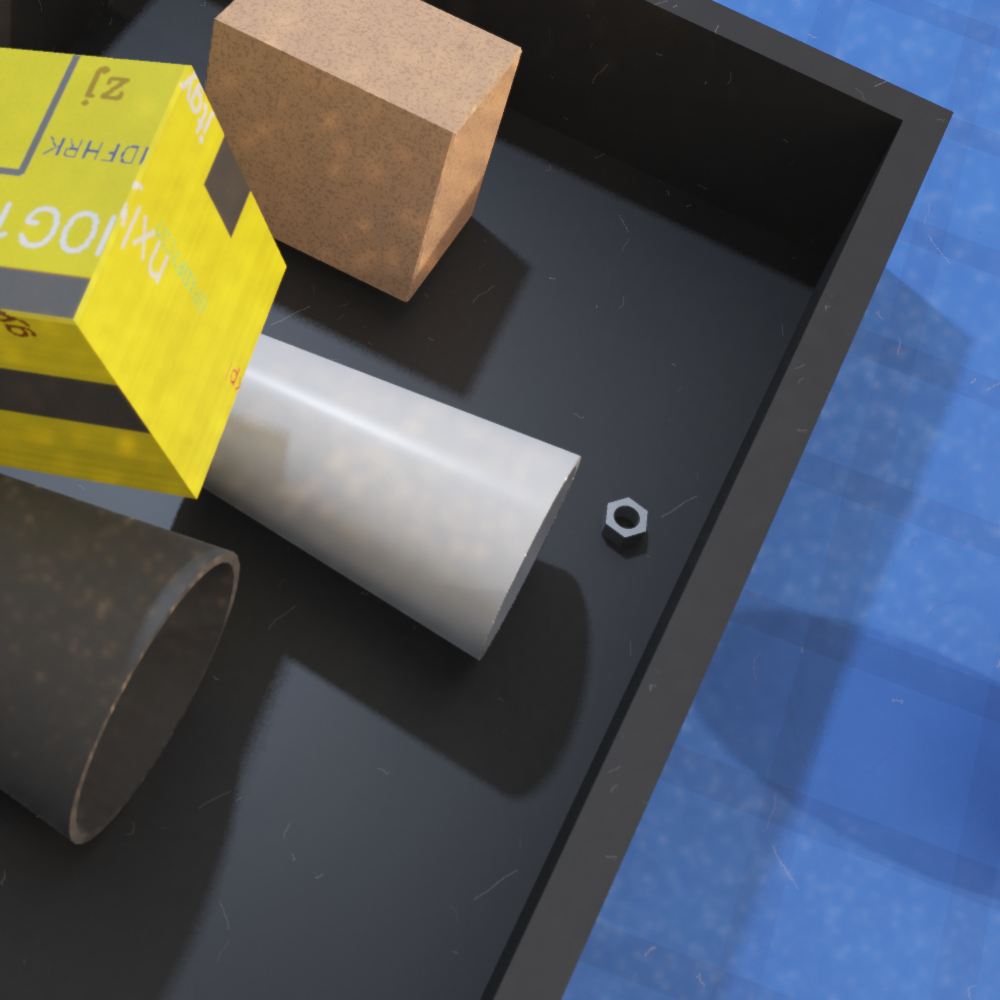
How far away from the viewer does the cup seen at (391,488) sit (meters)? Reply in plain English.
Answer:
It's roughly 0.461 m from the lens.
From this vantage point, how far off is the point at (485,269) (meters)? Reply in plain English.
Answer:
It's 0.579 m away.
The nut seen at (628,512) is how far from the camera (meters)? Reply in plain English.
Answer:
Somewhere near 0.535 m.
